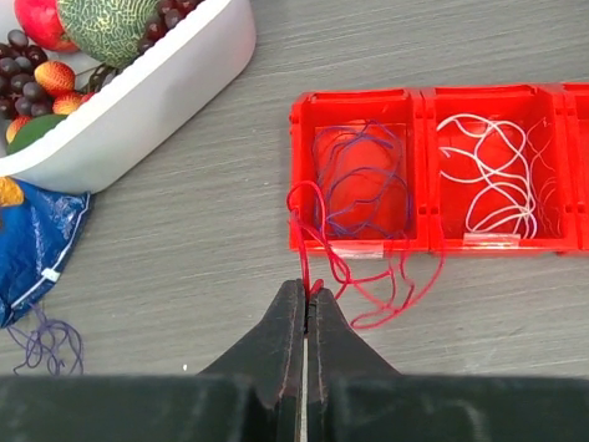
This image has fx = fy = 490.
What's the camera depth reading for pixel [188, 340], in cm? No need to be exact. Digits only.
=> 49
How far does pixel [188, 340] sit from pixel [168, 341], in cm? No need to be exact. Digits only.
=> 2
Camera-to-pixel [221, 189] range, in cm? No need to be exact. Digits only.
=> 53
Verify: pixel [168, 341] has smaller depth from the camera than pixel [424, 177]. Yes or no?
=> No.
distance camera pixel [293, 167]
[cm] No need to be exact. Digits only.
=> 44
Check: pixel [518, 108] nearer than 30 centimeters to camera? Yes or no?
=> No.
